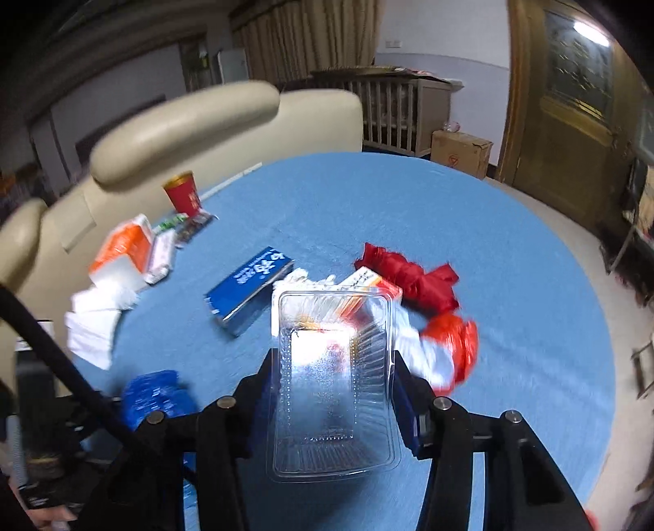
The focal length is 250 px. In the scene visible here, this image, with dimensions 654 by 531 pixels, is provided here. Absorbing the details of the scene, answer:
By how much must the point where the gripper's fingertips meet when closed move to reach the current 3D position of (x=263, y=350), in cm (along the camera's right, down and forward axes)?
(-6.4, 2.3, 9.8)

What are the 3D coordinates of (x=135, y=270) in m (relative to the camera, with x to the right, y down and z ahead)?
(-0.269, -0.023, 0.272)

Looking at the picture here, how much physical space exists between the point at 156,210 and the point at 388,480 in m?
0.637

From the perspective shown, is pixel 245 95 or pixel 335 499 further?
pixel 245 95

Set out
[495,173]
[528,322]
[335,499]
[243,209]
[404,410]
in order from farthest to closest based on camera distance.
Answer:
[495,173] → [243,209] → [528,322] → [335,499] → [404,410]

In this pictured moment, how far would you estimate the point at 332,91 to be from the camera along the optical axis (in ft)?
2.160

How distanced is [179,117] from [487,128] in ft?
7.708

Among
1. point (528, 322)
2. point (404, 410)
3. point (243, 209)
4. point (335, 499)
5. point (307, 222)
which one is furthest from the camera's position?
point (243, 209)

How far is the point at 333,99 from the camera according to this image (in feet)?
2.124

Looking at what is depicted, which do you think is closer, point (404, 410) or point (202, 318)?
point (404, 410)

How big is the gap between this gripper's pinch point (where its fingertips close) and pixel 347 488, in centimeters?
11.1

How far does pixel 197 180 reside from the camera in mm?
501

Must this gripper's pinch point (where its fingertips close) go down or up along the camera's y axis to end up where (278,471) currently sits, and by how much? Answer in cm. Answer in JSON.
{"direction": "down", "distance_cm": 4.6}

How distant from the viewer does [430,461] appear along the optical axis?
0.477 feet

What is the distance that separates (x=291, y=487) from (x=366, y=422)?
0.326 feet

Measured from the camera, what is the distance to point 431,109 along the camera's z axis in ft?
4.869

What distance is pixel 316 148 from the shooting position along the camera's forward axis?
698 mm

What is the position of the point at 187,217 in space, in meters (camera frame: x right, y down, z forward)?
(-0.270, -0.132, 0.411)

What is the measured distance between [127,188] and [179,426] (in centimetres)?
56.8

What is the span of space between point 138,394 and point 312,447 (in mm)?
141

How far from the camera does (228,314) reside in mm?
191

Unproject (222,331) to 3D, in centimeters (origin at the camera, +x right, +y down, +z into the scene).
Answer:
(-11.2, 4.6, 24.3)

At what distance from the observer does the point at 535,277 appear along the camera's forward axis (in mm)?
257

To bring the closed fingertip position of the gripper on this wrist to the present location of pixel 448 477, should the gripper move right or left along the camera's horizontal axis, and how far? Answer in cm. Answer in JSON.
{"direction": "right", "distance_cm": 2.8}

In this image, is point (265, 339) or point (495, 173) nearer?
point (265, 339)

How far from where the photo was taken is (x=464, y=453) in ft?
0.164

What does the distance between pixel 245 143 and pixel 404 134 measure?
1.602 meters
